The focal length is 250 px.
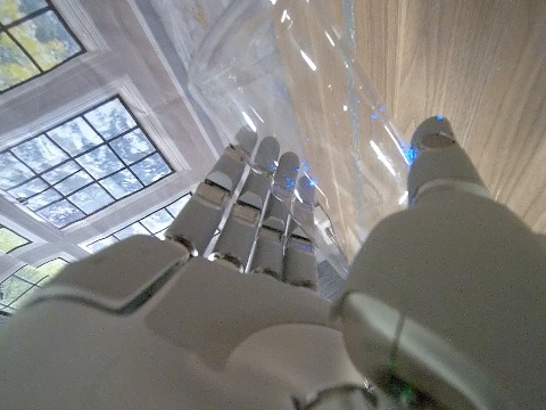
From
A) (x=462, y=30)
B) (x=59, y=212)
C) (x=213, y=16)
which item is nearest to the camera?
(x=462, y=30)

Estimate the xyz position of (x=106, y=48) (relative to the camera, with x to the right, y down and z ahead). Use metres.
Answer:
(-0.256, -0.222, 0.407)

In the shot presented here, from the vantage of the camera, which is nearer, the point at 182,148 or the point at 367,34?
the point at 367,34

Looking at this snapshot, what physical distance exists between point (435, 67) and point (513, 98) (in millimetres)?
61

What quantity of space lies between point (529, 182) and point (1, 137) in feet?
2.204

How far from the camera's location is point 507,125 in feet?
0.532

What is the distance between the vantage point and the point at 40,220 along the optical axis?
1.758 feet

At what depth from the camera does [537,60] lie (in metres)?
0.133

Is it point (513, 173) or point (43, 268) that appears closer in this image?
point (513, 173)

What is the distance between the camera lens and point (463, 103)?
0.185 m

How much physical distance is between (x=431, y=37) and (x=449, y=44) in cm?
1.7

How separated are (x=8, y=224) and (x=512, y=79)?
777 millimetres

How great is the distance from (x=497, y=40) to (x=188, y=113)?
474mm

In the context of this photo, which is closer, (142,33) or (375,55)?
(375,55)

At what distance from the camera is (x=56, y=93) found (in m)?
0.417

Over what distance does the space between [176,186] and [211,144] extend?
0.398ft

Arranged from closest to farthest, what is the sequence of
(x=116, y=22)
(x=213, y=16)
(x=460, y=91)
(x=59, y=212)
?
(x=460, y=91)
(x=116, y=22)
(x=213, y=16)
(x=59, y=212)

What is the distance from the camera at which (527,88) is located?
0.470ft

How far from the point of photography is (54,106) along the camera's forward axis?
0.425 metres

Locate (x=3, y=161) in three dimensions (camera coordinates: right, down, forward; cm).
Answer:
(-45.6, -6.8, 45.0)

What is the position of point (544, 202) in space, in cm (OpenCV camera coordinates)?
(18.0, -0.2, 16.1)

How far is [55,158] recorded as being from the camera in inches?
18.66

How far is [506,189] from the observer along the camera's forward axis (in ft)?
0.598
